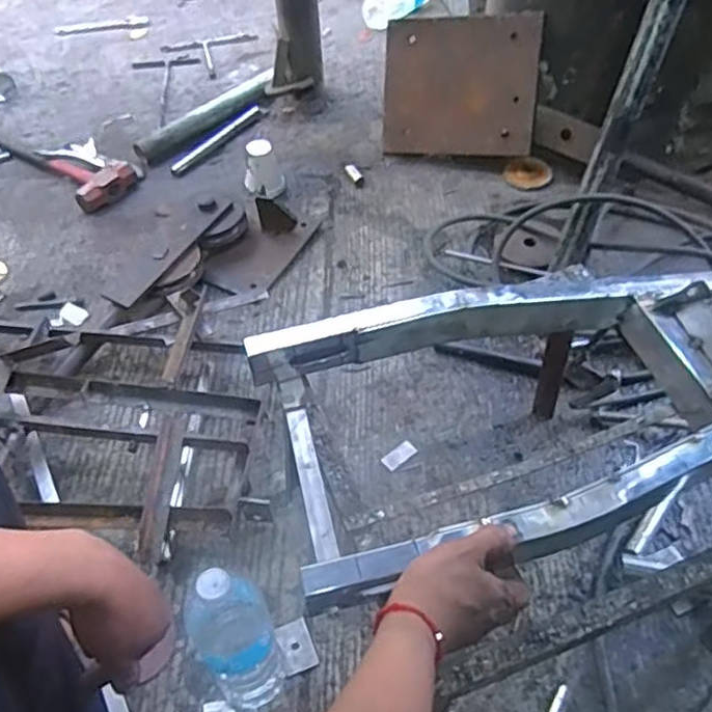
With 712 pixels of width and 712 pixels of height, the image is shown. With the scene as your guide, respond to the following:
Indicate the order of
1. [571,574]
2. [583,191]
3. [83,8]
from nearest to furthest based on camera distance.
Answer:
[571,574], [583,191], [83,8]

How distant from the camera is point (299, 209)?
1.376m

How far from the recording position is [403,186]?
1.405 meters

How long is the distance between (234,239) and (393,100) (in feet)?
1.549

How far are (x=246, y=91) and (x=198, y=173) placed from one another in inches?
10.04

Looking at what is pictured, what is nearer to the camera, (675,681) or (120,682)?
(120,682)

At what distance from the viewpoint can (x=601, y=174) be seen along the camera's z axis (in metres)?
1.099

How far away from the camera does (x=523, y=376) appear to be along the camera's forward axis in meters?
1.072

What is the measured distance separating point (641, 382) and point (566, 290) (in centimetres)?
41.6

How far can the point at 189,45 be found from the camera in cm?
183.6

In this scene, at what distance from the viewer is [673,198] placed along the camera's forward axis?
133.0 cm

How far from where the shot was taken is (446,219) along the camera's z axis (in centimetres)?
133.4

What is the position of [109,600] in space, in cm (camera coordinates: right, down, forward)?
(-17.3, 17.1, 47.2)

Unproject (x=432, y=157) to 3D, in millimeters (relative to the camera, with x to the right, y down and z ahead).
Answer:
(158, -410, 1433)

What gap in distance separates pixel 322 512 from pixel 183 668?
346mm

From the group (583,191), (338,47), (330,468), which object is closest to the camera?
(330,468)

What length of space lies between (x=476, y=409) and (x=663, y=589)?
490mm

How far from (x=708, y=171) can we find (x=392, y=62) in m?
0.670

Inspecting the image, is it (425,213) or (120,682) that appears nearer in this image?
(120,682)

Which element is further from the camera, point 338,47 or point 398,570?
point 338,47

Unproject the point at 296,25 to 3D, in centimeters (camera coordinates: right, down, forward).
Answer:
(-12.5, -69.0, 145.8)

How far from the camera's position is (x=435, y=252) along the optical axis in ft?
4.144

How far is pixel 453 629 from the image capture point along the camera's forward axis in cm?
47.9
